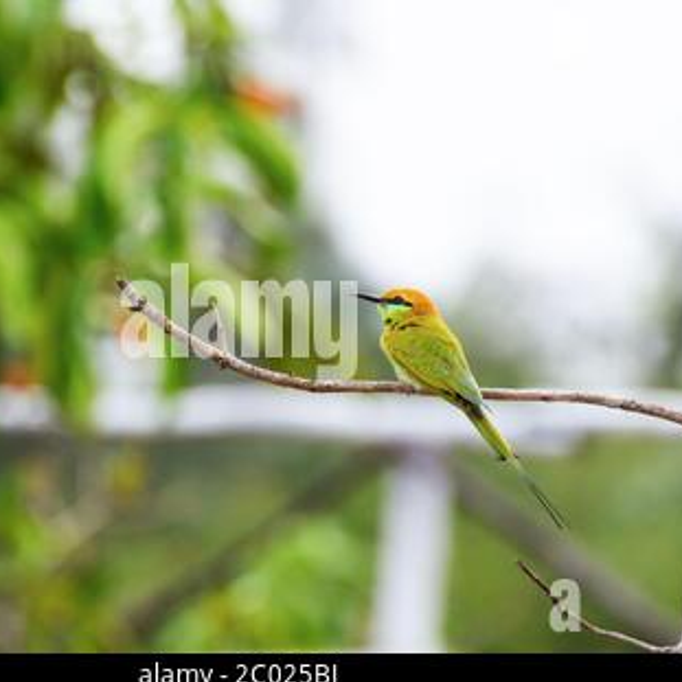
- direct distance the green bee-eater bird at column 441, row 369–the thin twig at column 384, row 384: 0.2 ft
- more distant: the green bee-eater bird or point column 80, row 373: Point column 80, row 373
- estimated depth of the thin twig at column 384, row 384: 4.8 ft
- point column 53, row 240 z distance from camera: 13.3 ft
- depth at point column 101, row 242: 11.8 ft
